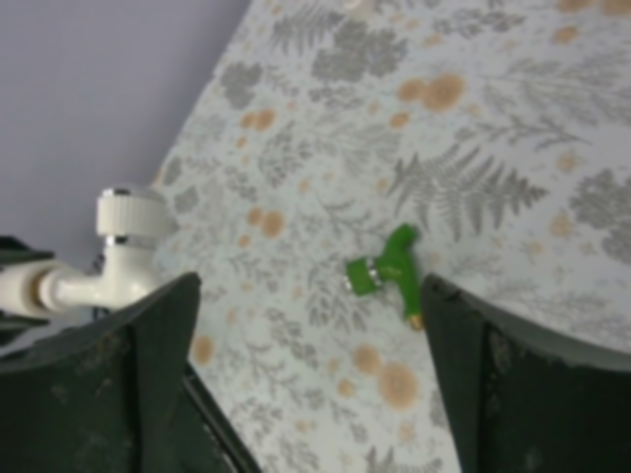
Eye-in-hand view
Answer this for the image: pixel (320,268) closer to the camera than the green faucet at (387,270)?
no

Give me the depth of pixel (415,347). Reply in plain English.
The range from the camera to pixel (415,347) is 36.7 cm.

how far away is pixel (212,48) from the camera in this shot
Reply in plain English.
Pixel (212,48) appears at a camera distance of 77.7 cm.

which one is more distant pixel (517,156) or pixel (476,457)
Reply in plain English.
Of pixel (517,156) and pixel (476,457), the more remote from the camera is pixel (517,156).

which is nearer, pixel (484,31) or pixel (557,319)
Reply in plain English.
Pixel (484,31) and pixel (557,319) differ in depth, and the closer of them is pixel (557,319).

